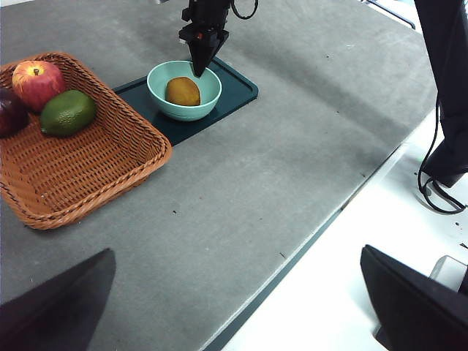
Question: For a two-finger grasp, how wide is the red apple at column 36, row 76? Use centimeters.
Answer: 6.9 centimeters.

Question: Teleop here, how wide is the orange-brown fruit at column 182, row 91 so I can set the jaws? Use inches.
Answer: 2.1 inches.

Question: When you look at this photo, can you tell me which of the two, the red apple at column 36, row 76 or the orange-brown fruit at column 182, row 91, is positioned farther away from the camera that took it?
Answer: The orange-brown fruit.

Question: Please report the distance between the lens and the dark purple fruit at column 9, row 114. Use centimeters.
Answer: 45.3 centimeters.

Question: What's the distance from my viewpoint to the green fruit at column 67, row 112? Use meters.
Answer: 0.465 meters.

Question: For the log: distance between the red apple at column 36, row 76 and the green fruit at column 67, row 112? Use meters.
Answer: 0.070 meters.

